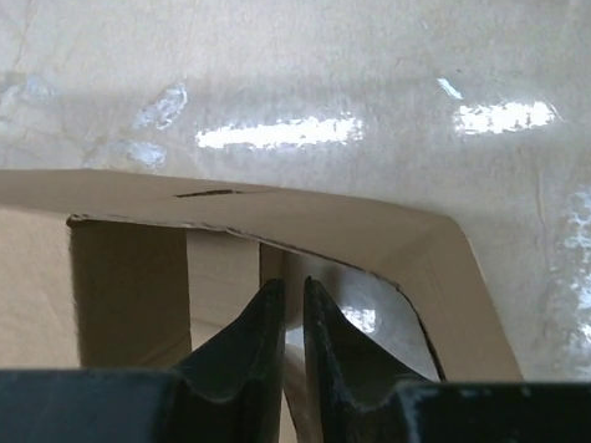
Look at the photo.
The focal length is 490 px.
Can you tell how far point column 499, row 135 is from the camera? Report lengths in cm. Answer in JSON.
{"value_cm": 15.6}

Range to point column 539, row 344? Report lengths in cm. Answer in JSON.
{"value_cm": 15.8}

What's the z-distance of point column 569, row 115 from the camera? Report lengths in cm. Answer in JSON.
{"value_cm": 14.8}

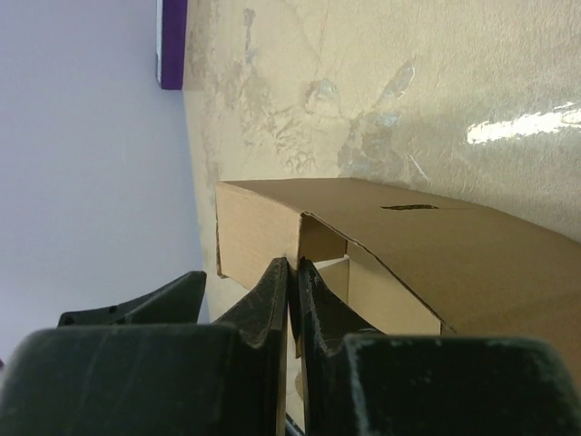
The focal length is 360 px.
Can you tell how far point column 194, row 142 is from the camera? Report lengths in cm. Answer in JSON.
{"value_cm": 64.9}

Range to point column 240, row 57? Report lengths in cm. Answer in JSON.
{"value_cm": 41.1}

What's the z-distance of point column 24, row 24 from the camera? Report lengths in cm. Answer in JSON.
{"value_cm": 59.3}

